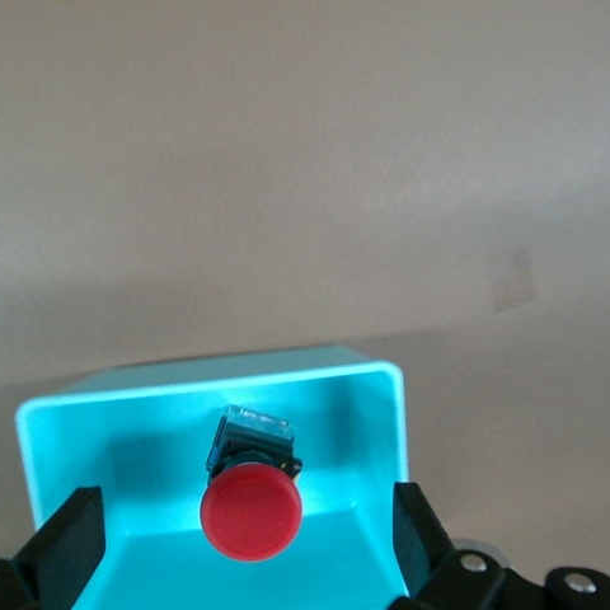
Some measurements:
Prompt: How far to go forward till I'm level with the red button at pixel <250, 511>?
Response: About 13 millimeters.

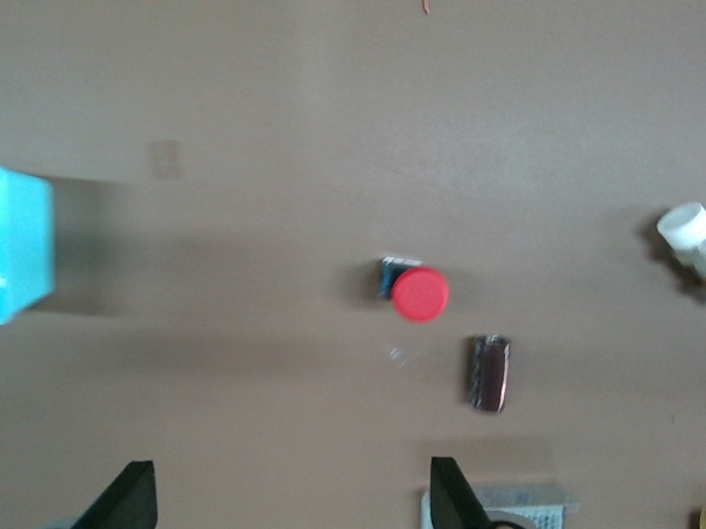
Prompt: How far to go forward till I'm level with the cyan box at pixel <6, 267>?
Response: About 155 millimeters.

